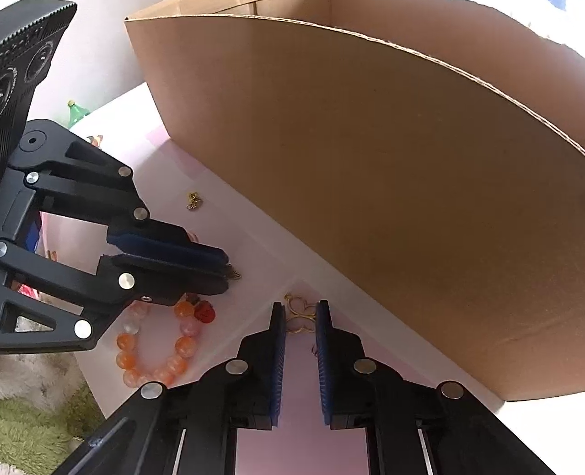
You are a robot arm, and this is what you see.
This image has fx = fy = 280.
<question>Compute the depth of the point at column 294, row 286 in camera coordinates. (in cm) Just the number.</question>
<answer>15.7</answer>
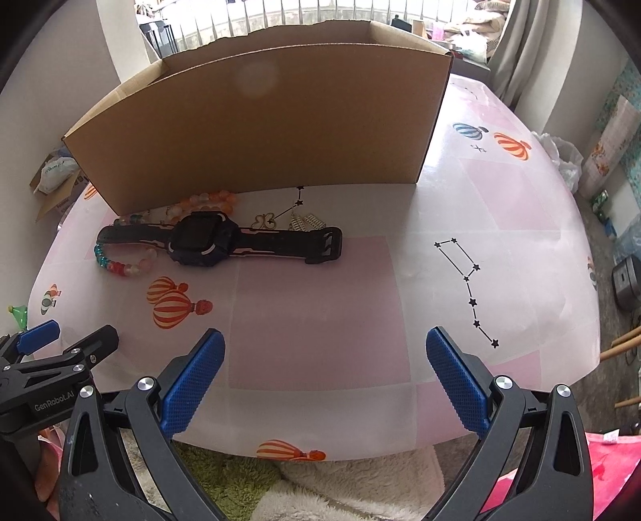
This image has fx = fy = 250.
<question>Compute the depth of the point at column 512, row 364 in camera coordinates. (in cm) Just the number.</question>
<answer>11.3</answer>
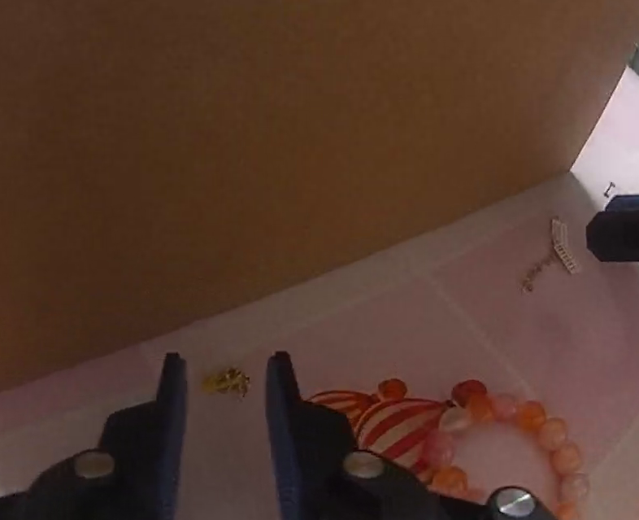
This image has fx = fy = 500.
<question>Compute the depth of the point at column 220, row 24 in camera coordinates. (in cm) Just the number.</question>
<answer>7.0</answer>
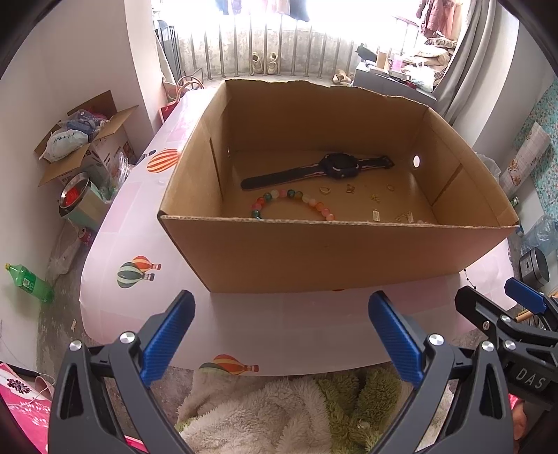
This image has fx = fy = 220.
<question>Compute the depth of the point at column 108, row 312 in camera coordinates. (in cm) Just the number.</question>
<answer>15.6</answer>
